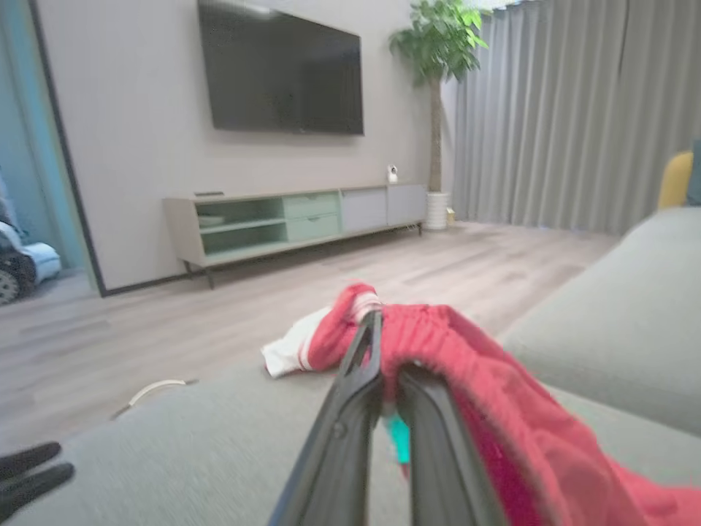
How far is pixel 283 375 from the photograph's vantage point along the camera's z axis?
17.97 inches

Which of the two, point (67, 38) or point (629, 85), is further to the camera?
point (629, 85)

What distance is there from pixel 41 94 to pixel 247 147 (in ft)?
3.380

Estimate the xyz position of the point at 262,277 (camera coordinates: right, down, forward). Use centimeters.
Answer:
(-53.8, 9.6, 228.3)

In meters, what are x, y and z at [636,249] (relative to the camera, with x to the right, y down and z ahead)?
(0.862, -0.045, 1.001)

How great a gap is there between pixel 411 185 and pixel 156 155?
1.866 m

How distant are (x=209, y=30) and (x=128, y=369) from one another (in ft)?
6.247

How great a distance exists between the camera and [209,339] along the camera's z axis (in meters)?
1.473

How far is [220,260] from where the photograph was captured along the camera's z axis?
2.109 metres

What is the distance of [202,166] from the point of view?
2.327 metres

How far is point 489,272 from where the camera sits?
6.927 ft

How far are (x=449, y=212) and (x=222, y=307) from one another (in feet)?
8.672

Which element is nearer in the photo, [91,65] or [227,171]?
[91,65]

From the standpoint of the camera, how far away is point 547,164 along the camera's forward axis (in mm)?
3385

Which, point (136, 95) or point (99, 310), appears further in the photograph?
point (136, 95)

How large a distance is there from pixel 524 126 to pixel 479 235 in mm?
1268

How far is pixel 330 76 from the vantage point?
273.2 centimetres

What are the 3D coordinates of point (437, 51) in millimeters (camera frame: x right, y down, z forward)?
(734, -1785, 3100)

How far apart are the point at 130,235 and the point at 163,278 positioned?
30.6 cm

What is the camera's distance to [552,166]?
11.007 feet

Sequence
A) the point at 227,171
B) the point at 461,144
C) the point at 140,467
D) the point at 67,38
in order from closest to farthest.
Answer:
the point at 140,467, the point at 67,38, the point at 227,171, the point at 461,144

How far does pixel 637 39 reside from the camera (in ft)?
8.956

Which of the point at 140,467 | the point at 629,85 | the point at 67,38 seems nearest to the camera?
the point at 140,467
